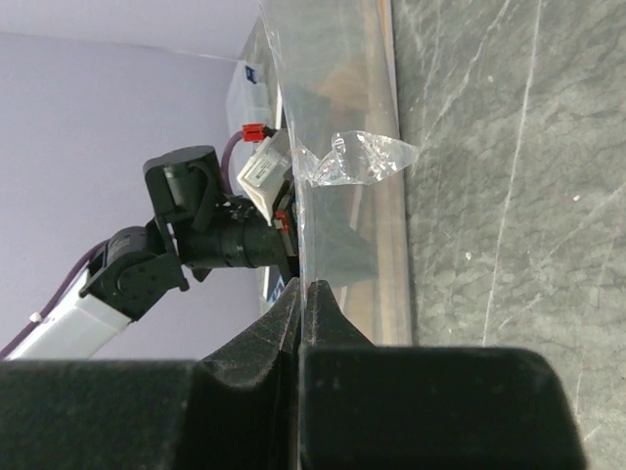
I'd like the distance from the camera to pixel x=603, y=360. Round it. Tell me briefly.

Roughly 9 inches from the viewpoint.

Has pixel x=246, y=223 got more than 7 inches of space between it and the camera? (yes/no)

Yes.

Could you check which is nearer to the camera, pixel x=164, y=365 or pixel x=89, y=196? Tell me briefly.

I'd say pixel x=164, y=365.

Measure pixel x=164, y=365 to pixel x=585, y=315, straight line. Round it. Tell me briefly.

approx 11 inches

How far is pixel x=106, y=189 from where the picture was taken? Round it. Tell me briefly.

Around 33 inches.

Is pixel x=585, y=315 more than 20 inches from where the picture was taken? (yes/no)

No.

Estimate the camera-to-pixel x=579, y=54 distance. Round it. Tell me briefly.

9 inches, roughly.

